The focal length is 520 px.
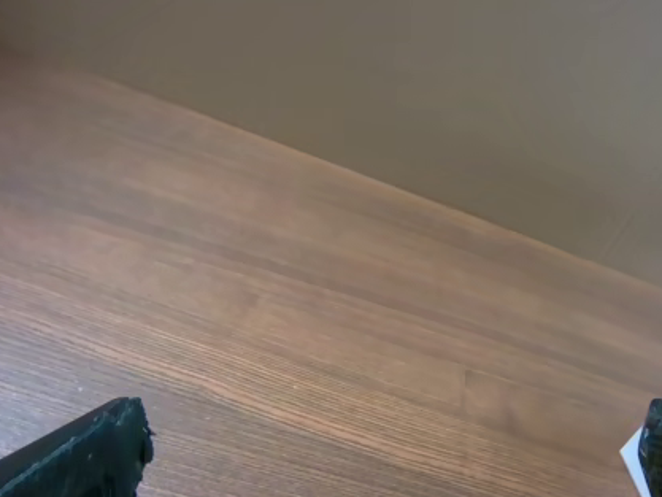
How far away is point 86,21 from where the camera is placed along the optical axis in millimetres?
605

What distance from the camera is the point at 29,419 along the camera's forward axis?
0.868ft

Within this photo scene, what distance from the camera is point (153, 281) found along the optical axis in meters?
0.367

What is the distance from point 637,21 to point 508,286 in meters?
0.294

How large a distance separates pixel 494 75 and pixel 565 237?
0.726 ft

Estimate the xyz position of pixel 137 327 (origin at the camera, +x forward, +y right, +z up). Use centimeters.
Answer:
(33.0, -11.6, -4.8)

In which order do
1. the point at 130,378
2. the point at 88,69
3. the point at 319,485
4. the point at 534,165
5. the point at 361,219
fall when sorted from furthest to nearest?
the point at 88,69
the point at 534,165
the point at 361,219
the point at 130,378
the point at 319,485

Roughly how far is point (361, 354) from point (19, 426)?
19.5 centimetres

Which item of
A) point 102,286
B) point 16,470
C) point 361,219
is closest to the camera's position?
point 16,470

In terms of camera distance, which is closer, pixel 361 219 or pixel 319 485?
pixel 319 485

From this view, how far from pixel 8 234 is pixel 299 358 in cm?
20.9

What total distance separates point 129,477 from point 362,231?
16.69 inches

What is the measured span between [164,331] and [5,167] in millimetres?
210

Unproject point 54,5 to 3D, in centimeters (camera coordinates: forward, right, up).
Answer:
(60.4, -30.2, 26.8)

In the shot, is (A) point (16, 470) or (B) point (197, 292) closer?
(A) point (16, 470)

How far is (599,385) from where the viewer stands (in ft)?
1.346

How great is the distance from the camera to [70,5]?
1.968ft

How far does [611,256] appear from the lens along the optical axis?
60.7 centimetres

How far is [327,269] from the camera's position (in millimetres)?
438

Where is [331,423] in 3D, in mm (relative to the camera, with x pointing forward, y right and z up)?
(308, 1, -103)

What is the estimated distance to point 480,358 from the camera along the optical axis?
0.397 meters

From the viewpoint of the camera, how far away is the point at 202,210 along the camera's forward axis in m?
0.458
